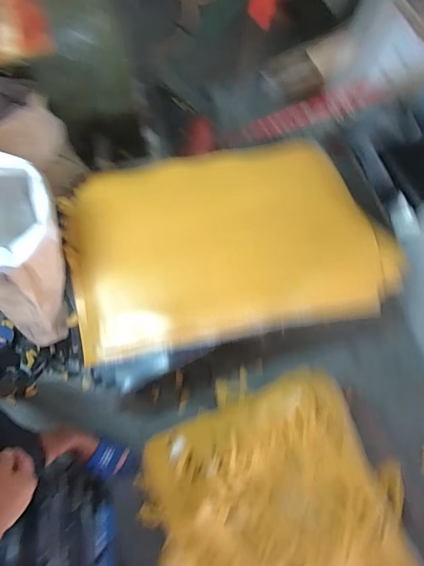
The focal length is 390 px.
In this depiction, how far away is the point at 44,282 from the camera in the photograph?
1.138m

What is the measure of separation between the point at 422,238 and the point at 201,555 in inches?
48.98

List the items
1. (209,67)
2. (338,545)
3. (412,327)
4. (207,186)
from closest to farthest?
(338,545) < (207,186) < (412,327) < (209,67)

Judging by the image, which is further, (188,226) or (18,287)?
(188,226)

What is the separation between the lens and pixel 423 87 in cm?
149.4

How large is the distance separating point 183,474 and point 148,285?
1.832ft

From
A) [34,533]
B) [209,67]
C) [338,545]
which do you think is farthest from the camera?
[209,67]

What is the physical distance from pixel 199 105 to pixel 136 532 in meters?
1.752

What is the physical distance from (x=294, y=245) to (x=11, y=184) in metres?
0.918

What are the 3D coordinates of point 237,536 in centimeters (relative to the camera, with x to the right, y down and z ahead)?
(6.6, 67.8, 110.7)

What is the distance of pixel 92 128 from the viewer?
1614 mm

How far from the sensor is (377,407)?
1520 millimetres

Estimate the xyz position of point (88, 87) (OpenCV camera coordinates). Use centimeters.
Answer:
(-48.5, -77.1, 147.1)

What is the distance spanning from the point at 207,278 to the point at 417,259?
826mm

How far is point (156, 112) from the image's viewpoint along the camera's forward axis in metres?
1.902

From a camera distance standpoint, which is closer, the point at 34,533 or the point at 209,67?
the point at 34,533

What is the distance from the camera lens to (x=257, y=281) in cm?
120.2

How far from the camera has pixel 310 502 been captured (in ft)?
3.646

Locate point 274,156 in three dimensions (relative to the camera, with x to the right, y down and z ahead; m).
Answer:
(0.219, -0.448, 1.364)

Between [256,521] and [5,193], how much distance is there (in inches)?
48.00

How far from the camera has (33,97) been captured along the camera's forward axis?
4.097ft

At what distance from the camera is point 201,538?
3.645 feet

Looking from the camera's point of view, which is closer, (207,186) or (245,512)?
(245,512)
